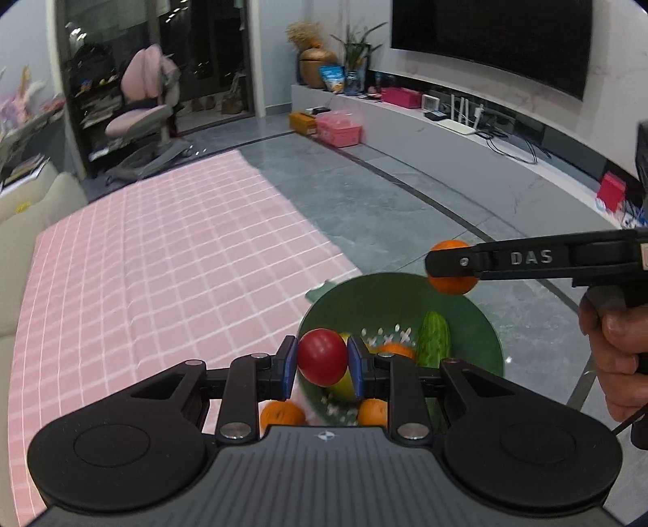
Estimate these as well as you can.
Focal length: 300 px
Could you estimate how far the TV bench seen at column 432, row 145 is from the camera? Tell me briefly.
Approximately 1.48m.
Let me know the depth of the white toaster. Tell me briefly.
I can't answer that: there isn't a white toaster in the photo.
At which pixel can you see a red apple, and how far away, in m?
column 322, row 356, 0.13m
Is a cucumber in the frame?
yes
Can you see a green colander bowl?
yes
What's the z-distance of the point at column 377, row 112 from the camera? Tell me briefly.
Somewhere near 1.71m.
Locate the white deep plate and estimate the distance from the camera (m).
I don't see a white deep plate.
